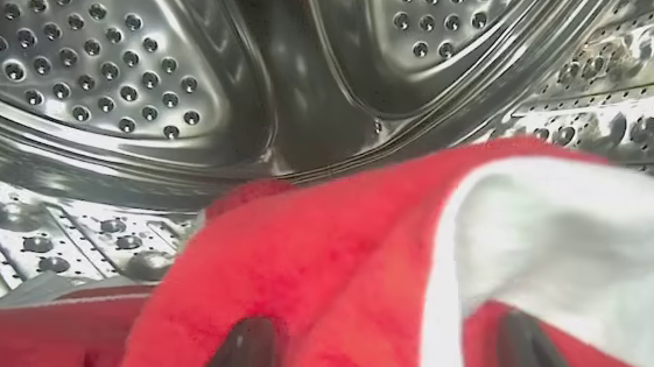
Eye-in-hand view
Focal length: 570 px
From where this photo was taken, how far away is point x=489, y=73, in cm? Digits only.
38.5
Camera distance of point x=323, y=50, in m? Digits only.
0.373
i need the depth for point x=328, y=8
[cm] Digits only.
36.2
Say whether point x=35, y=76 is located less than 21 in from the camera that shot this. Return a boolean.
True
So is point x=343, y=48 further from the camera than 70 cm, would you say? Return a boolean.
False
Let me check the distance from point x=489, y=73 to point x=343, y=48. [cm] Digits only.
9.7
